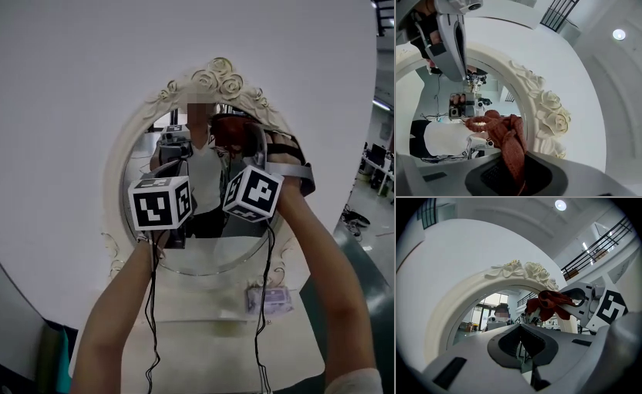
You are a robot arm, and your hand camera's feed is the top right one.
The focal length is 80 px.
Range to the cloth at (x=508, y=139)?
Answer: 8.1 centimetres
What's the camera depth reading for the spot at pixel (x=549, y=106)?
Answer: 14.4 centimetres
Depth reading at the spot at pixel (x=518, y=137)?
Answer: 8.7 centimetres
Measure how far the cloth at (x=508, y=139) and the spot at pixel (x=497, y=61) are from each other.
Answer: 19.2 centimetres
